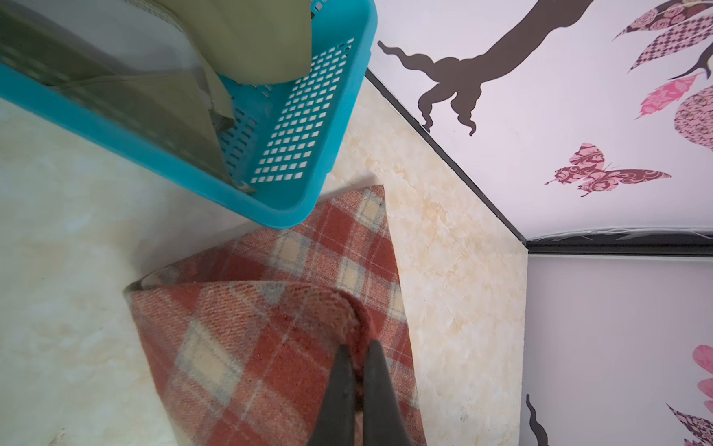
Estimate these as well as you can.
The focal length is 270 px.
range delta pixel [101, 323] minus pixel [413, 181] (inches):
-10.4
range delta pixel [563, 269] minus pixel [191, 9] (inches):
22.2
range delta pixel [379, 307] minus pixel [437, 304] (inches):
-4.0
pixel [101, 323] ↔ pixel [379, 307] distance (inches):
11.7
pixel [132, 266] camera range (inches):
8.9
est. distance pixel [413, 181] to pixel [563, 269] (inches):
23.8
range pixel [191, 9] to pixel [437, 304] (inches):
19.7
